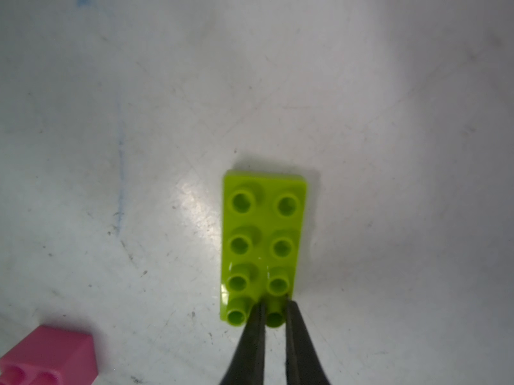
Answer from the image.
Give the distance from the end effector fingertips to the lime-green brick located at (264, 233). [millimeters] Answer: Around 37 millimeters, I'd say.
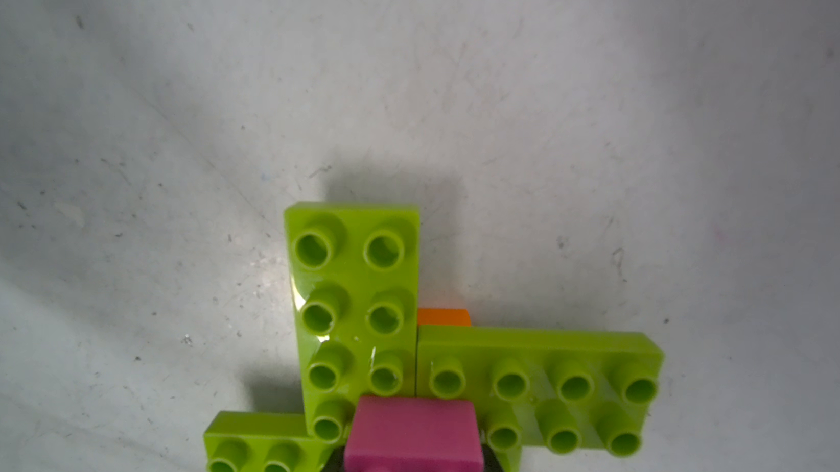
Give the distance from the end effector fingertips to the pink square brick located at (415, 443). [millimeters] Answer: Around 22 millimeters, I'd say.
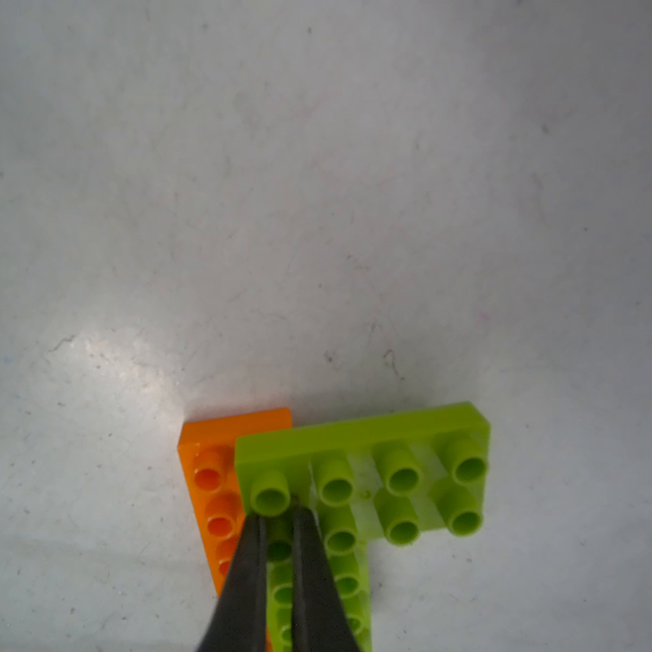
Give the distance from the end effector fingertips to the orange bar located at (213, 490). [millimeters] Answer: Around 21 millimeters, I'd say.
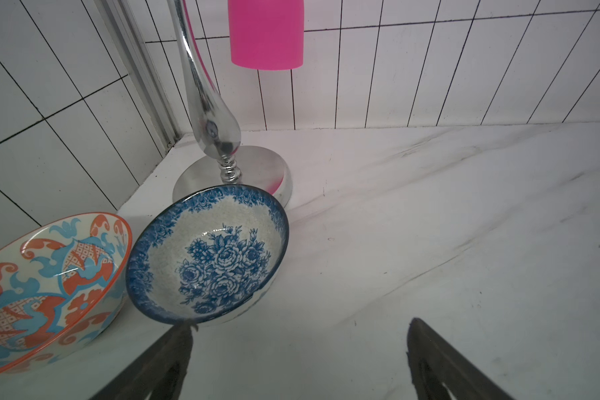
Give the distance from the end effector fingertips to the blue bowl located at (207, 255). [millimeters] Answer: Around 135 millimeters, I'd say.
